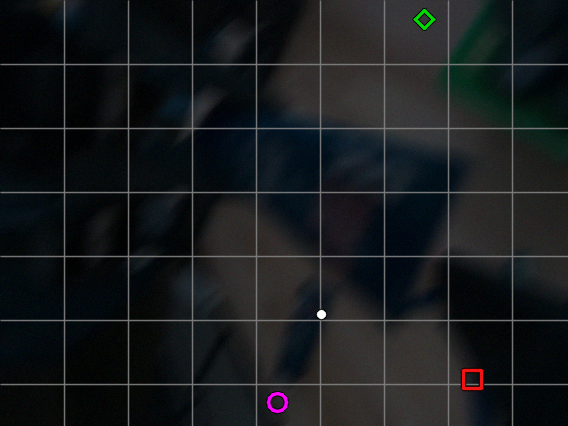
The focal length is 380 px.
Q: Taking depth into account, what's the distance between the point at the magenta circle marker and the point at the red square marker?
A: Approx. 9.4 in.
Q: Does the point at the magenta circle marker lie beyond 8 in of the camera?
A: Yes.
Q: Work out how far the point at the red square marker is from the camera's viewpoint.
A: Approx. 10.9 in.
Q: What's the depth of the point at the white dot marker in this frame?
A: Approx. 15.5 in.
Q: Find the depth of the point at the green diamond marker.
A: Approx. 13.2 in.
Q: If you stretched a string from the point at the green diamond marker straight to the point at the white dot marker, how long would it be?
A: Approx. 11.4 in.
